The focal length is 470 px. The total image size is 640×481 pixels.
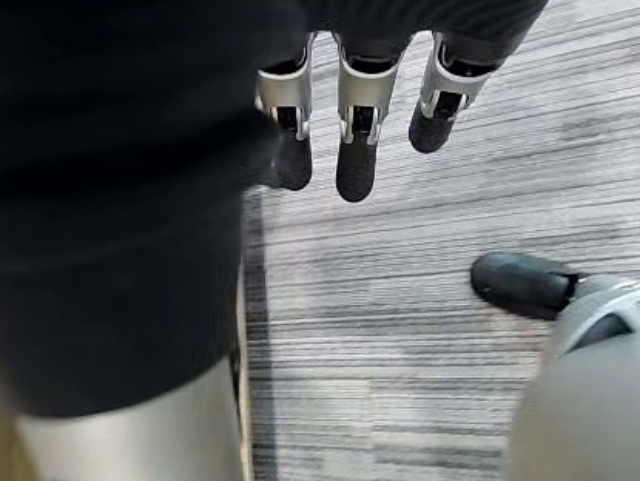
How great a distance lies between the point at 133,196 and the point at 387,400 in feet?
1.94

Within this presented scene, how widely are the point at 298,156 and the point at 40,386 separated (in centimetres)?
11.9

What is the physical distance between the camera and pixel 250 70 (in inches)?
2.15

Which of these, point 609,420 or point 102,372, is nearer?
point 102,372

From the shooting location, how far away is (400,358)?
590mm

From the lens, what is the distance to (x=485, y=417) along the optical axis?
54.6cm

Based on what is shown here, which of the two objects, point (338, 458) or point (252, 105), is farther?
point (338, 458)

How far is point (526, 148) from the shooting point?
1.767 ft

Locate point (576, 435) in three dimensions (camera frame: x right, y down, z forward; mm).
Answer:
(57, 43, 105)

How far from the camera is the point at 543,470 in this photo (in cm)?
10.9

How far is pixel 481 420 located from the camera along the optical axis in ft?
1.80

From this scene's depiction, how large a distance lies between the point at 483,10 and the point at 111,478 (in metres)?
0.09

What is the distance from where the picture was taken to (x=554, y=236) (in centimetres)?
52.3

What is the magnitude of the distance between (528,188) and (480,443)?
0.30 meters

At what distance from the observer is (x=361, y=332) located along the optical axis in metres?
0.61

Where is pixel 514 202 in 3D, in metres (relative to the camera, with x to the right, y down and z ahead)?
(0.228, -0.045, 0.541)

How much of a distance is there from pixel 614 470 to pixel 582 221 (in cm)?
48.2

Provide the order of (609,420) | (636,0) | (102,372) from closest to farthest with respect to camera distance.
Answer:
(102,372) < (609,420) < (636,0)

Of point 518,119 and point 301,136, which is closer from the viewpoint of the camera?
point 301,136

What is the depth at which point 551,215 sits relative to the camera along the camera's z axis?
1.721ft

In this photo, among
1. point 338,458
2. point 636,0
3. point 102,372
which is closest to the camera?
point 102,372

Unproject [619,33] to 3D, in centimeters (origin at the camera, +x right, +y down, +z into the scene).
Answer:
(33.7, -23.4, 50.5)

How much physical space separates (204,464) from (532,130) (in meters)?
0.56
